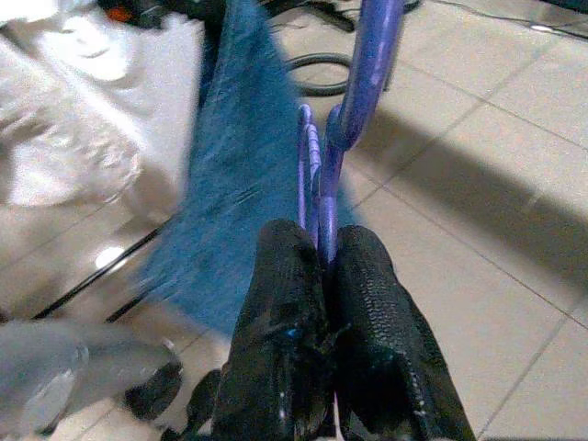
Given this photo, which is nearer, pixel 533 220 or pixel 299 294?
pixel 299 294

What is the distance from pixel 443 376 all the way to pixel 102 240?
109.7 centimetres

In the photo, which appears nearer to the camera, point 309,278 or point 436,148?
point 309,278

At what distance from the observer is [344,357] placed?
0.203ft

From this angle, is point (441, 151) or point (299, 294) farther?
point (441, 151)

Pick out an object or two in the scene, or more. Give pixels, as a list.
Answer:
- hanger (355, 101)

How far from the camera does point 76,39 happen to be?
58.9cm

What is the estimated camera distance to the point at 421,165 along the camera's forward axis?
1026mm

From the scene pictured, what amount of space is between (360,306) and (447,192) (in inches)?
38.93

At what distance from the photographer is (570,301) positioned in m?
0.802

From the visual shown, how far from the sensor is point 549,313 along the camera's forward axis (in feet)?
2.594

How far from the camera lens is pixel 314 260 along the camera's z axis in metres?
0.077

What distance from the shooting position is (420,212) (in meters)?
0.946

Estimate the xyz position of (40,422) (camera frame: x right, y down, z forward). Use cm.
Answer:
(-23.4, 18.9, 34.6)

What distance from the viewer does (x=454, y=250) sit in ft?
2.908

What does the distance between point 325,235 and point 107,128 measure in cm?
66.3

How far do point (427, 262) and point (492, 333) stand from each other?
0.198 metres

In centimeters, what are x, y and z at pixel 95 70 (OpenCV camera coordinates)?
(-33.0, -24.4, 61.5)
